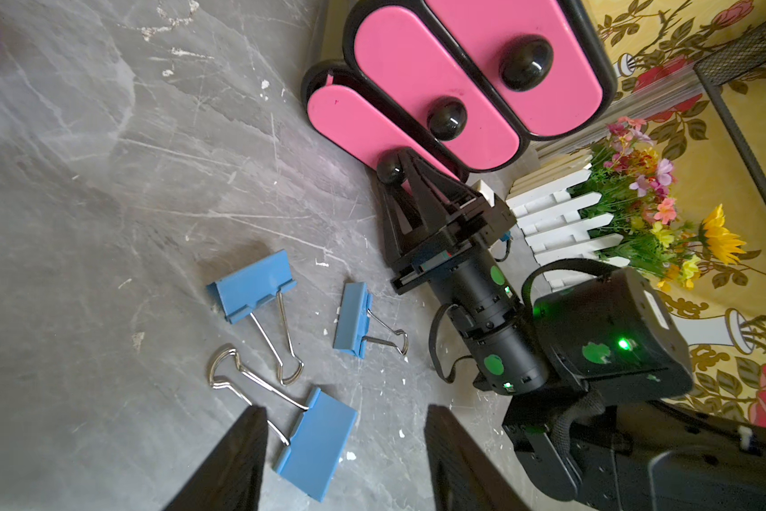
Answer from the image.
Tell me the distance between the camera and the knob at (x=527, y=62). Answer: 18.6 cm.
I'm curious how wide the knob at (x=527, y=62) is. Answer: 2.9 cm.
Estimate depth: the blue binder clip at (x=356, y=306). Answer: 23.6 cm.
